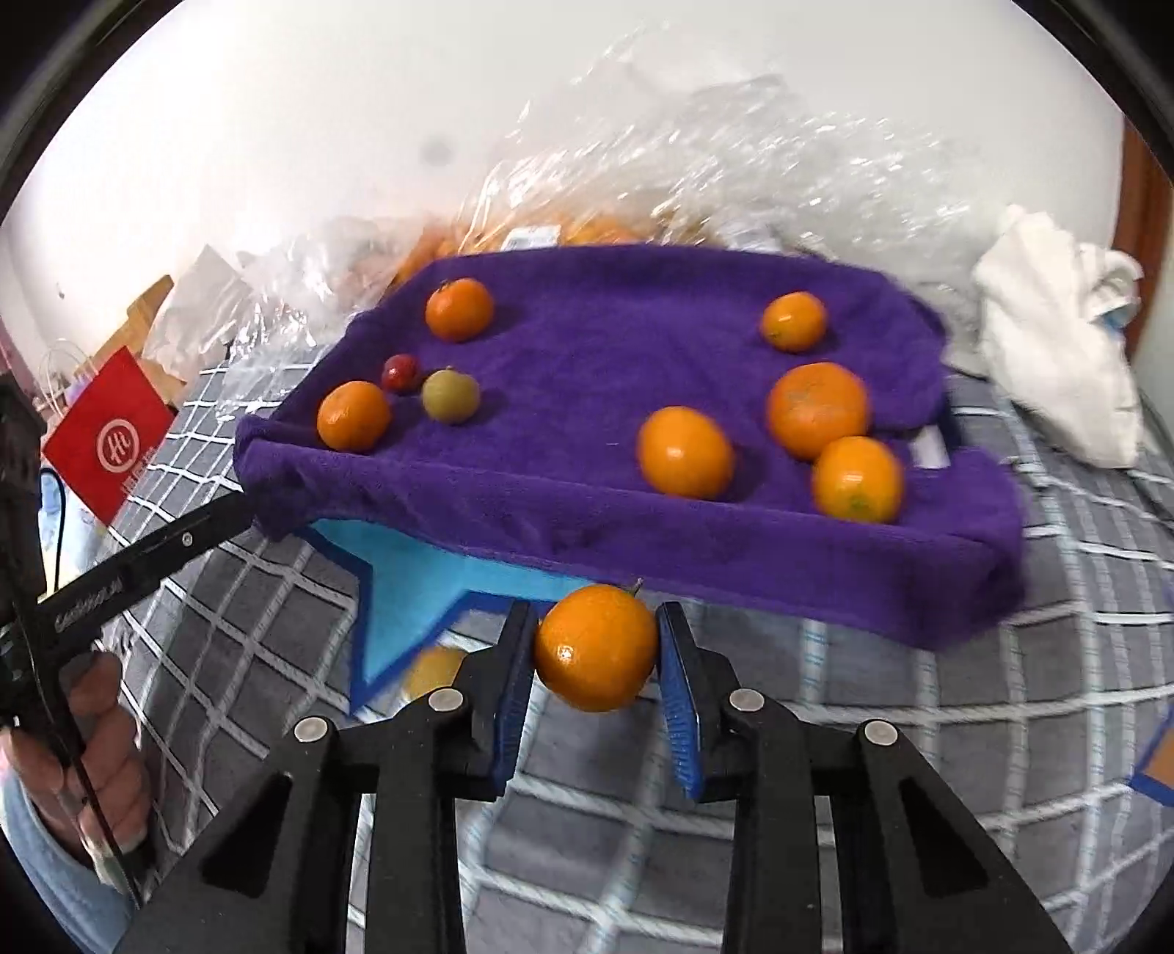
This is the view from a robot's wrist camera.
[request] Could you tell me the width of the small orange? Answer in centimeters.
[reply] 2.9 cm
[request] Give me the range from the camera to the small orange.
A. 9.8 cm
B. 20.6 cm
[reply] A
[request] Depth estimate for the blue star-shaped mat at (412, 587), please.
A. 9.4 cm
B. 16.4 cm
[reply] B
